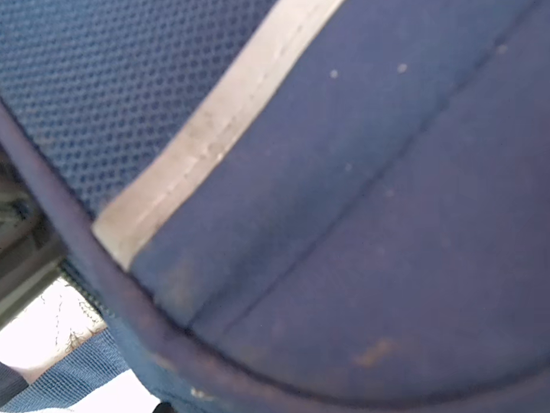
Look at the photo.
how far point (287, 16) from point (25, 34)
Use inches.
2.1 inches.

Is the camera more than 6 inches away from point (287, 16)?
Nope.

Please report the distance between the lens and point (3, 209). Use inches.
3.1 inches.

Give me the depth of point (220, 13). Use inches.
2.7 inches.

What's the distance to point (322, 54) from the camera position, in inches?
2.6 inches.

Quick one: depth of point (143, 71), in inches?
2.6 inches.

